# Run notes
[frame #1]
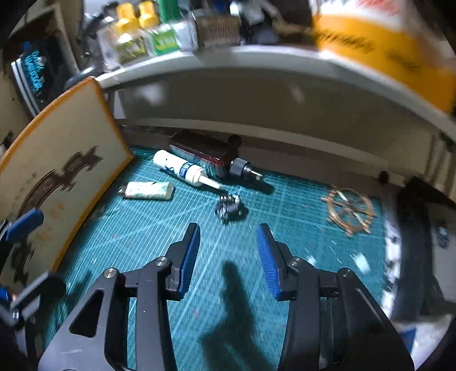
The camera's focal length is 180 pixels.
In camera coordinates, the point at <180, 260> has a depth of 7.8 centimetres.
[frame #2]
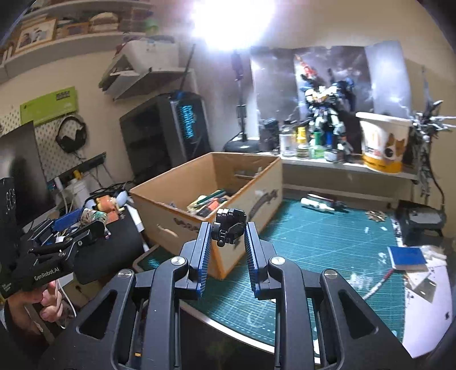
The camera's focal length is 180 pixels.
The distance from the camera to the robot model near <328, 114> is 41.7 centimetres.
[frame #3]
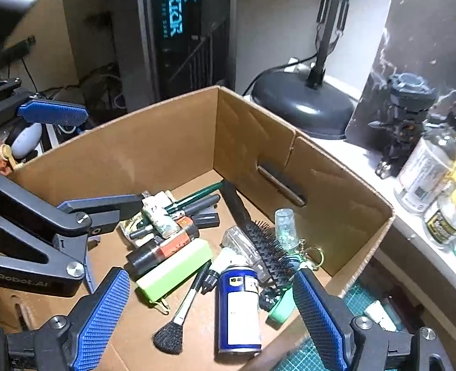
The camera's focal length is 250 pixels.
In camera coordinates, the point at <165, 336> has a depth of 22.8 centimetres.
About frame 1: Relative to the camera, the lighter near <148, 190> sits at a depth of 20.2 centimetres.
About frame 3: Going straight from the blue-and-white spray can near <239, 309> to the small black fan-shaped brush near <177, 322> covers 7.3 centimetres.
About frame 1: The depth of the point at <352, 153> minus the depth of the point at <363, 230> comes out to 4.6 centimetres.
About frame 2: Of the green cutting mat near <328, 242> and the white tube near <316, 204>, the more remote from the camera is the white tube.
